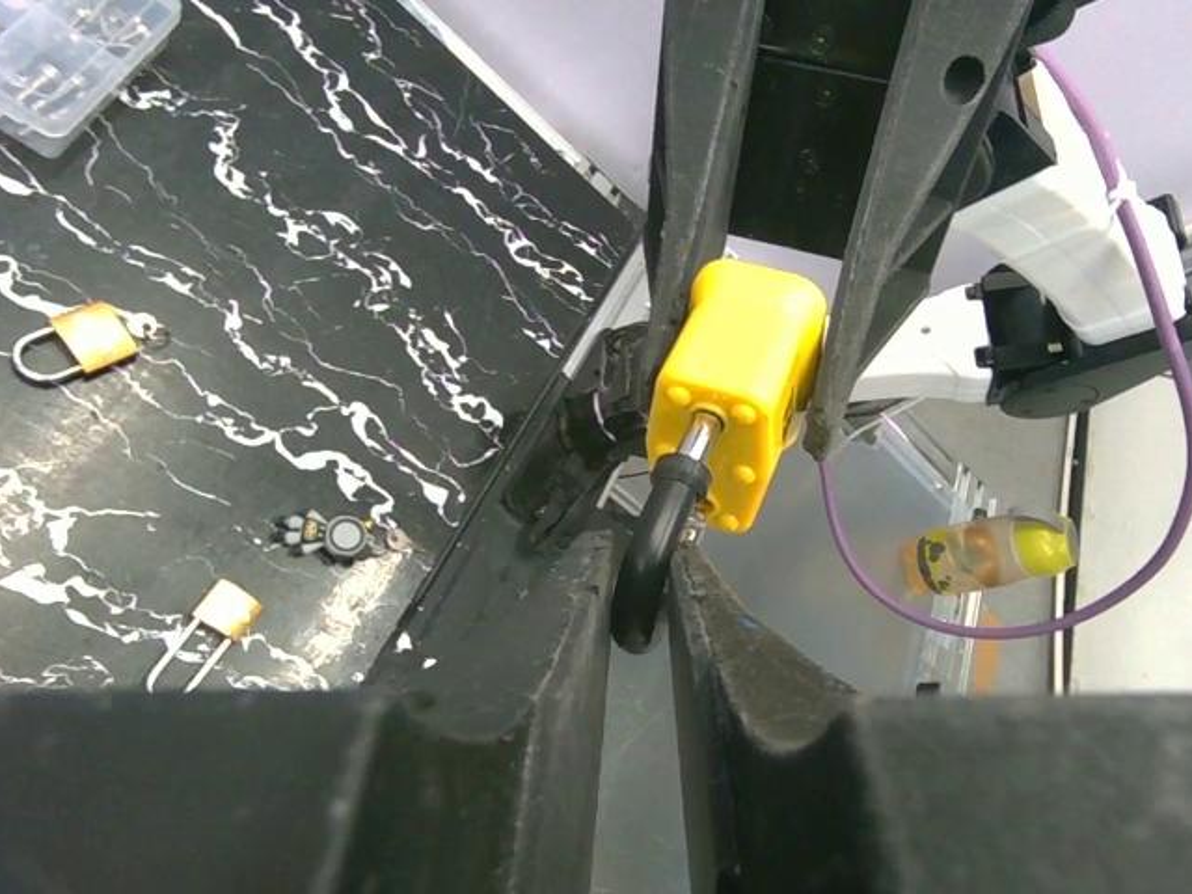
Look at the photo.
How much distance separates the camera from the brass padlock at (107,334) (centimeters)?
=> It's 46.8 centimeters away.
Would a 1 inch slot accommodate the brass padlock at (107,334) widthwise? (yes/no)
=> no
